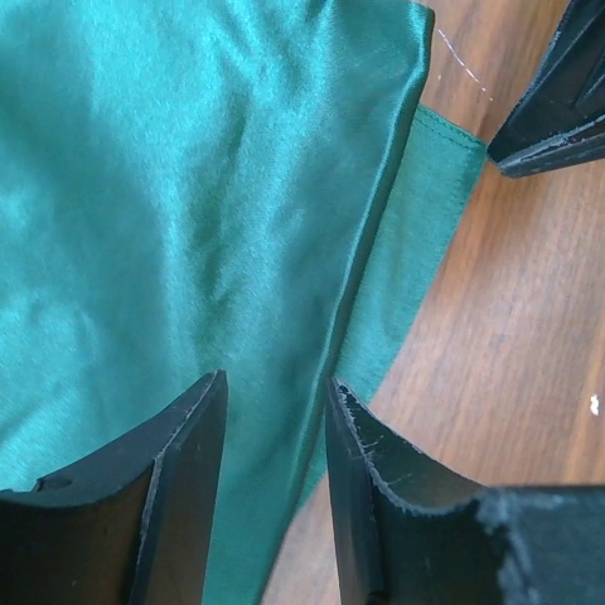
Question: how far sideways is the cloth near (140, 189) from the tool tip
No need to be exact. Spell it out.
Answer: Left two inches

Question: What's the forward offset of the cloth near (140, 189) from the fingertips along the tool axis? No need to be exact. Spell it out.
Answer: Three inches

